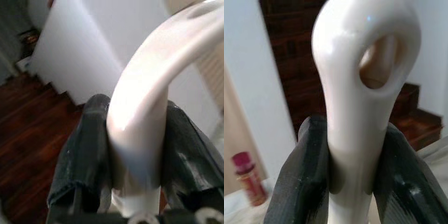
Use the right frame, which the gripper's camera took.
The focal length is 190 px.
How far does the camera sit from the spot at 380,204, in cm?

Around 7.0 cm

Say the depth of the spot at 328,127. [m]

Around 0.066 m

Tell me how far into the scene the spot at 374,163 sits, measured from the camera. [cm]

Around 7.0 cm

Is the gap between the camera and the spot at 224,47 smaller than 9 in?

No

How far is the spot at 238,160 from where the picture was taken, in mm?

Around 915 mm

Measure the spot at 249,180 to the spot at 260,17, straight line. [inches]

Around 29.5 in

